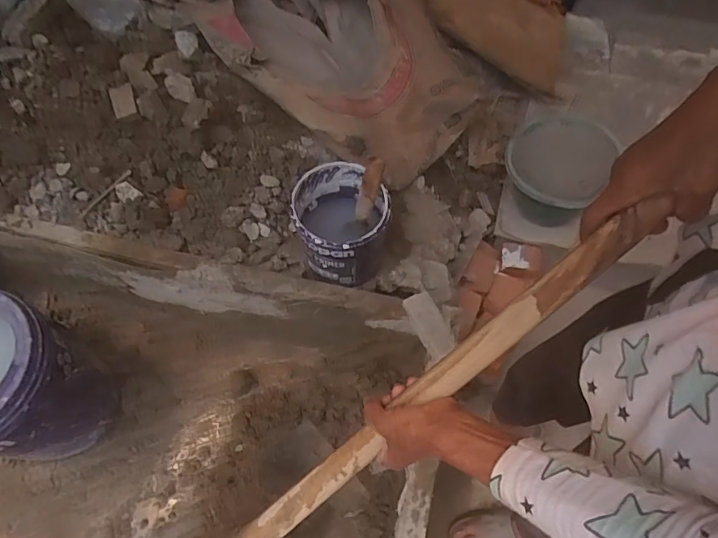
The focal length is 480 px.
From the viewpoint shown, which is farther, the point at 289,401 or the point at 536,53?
the point at 536,53

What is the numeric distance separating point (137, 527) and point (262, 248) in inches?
27.00

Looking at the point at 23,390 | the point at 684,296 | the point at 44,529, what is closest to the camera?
the point at 684,296

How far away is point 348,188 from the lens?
1.005m

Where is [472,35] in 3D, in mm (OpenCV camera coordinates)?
(321, -644, 1411)

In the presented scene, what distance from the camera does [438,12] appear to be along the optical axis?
4.214 feet

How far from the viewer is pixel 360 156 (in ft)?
3.600

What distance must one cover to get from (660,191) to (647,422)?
0.192 m

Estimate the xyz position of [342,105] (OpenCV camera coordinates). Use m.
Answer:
(-0.034, -0.349, 1.096)

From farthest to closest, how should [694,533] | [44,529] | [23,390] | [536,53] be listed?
[536,53], [44,529], [23,390], [694,533]

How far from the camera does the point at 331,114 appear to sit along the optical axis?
1.080 m

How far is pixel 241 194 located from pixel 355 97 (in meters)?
0.329

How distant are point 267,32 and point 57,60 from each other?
453 mm

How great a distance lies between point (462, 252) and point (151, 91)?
0.815 metres

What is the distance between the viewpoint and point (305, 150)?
1122 millimetres

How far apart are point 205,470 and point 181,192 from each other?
25.28 inches

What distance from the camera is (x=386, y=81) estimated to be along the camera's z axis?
44.10 inches

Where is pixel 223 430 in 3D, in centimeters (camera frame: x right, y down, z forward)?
(-32.8, 39.7, 115.0)

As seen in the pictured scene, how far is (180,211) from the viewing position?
1.089m

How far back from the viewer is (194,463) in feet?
3.655

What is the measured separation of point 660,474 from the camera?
0.365 meters

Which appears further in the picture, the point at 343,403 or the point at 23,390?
the point at 343,403

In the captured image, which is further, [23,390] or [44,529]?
[44,529]
